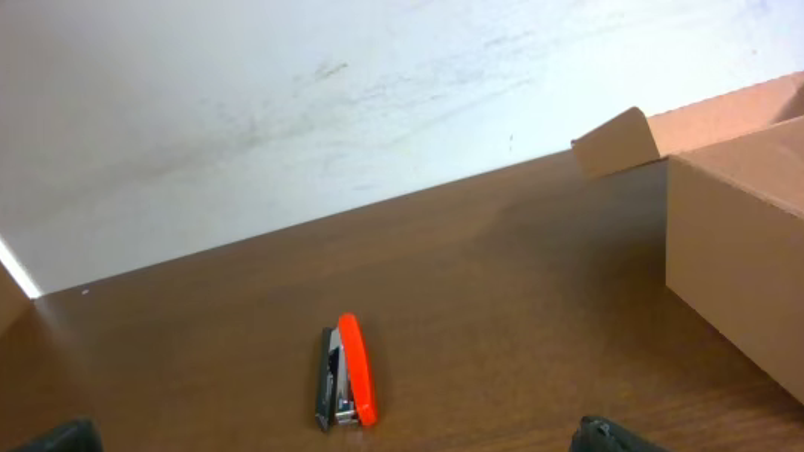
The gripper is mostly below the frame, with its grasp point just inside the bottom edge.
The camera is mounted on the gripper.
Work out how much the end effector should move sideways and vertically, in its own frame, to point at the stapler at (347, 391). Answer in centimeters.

right: 0.6 cm, down: 15.0 cm

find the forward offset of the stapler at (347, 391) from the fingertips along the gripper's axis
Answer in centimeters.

19.1 cm

